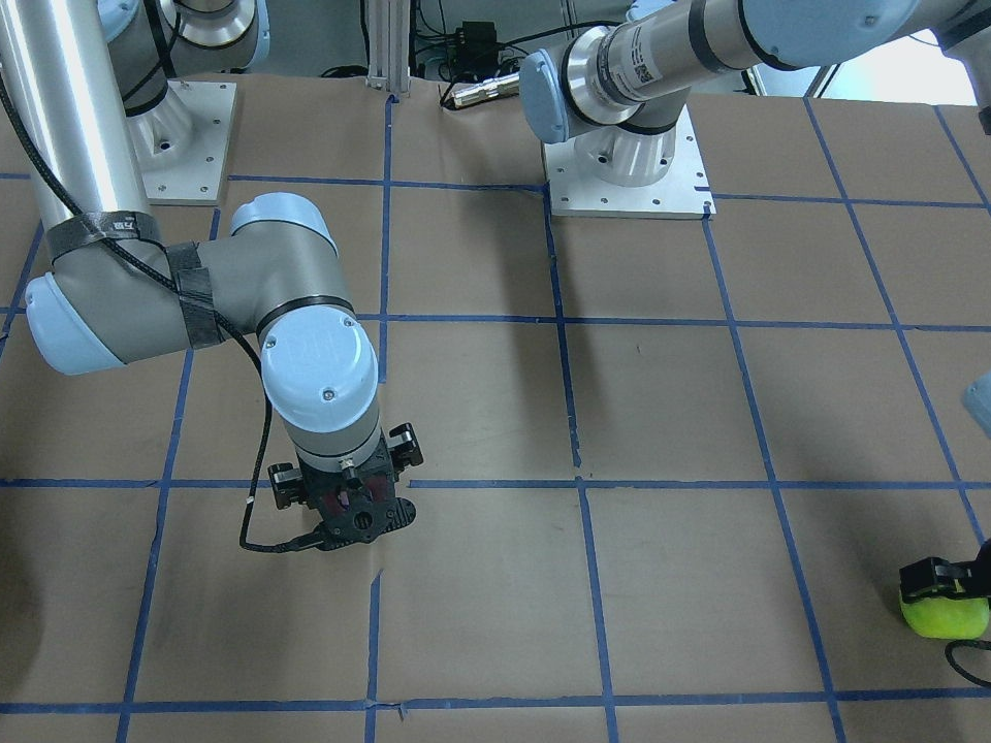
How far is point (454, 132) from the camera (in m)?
1.15
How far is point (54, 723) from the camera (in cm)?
71.3
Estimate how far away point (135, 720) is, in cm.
71.5
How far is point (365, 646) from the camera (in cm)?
76.2
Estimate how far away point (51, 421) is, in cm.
87.1
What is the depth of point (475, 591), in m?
0.80
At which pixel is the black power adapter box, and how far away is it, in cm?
(472, 50), 223.9 cm
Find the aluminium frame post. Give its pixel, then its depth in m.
(388, 58), 1.145 m
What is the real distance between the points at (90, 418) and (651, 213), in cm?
82.8
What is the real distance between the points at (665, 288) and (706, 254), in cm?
8.9
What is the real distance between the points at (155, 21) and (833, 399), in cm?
100.2
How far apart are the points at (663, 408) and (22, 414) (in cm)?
79.7
